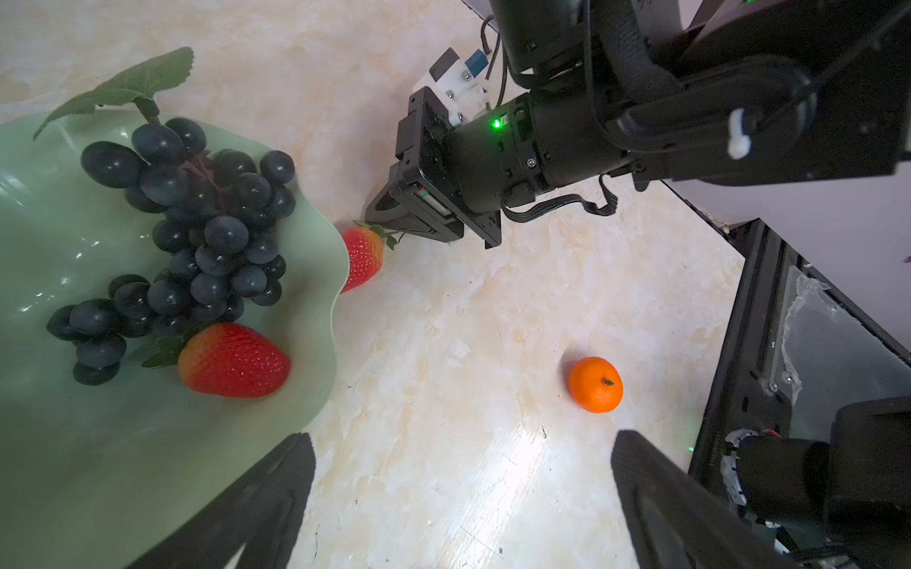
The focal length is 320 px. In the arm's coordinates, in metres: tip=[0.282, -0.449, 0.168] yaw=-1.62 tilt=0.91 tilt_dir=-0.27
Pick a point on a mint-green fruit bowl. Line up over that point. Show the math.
Mint-green fruit bowl: at (118, 455)
Going straight down, the gripper lands at: (399, 436)
Offset right in the picture ≈ -0.161 m
Offset up in the picture ≈ -0.007 m
Picture right, in the arm's axes = (cos(yaw), sin(yaw)) = (cos(-1.62), sin(-1.62)) = (-0.049, -0.999)
Picture up, in the arm's axes = (-sin(yaw), cos(yaw)) = (0.999, -0.049)
Move = offset right * picture right + offset up * picture up = -0.161 * (-0.049, -0.999) + (-0.007) * (0.999, -0.049) = (0.001, 0.161) m
New position = tip + move = (0.282, -0.449) + (0.001, 0.161) = (0.283, -0.288) m
Length of the move = sqrt(0.001^2 + 0.161^2) = 0.161 m
Already lined up (within 0.02 m)? 0.161 >= 0.02, so no
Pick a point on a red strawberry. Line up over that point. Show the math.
Red strawberry: at (229, 362)
Going straight down, the gripper lands at: (399, 436)
Offset right in the picture ≈ -0.104 m
Offset up in the picture ≈ 0.039 m
Picture right, in the arm's axes = (cos(yaw), sin(yaw)) = (cos(-1.62), sin(-1.62)) = (-0.049, -0.999)
Picture up, in the arm's axes = (-sin(yaw), cos(yaw)) = (0.999, -0.049)
Move = offset right * picture right + offset up * picture up = -0.104 * (-0.049, -0.999) + 0.039 * (0.999, -0.049) = (0.044, 0.102) m
New position = tip + move = (0.282, -0.449) + (0.044, 0.102) = (0.326, -0.347) m
Length of the move = sqrt(0.044^2 + 0.102^2) = 0.111 m
Already lined up (within 0.02 m)? 0.111 >= 0.02, so no
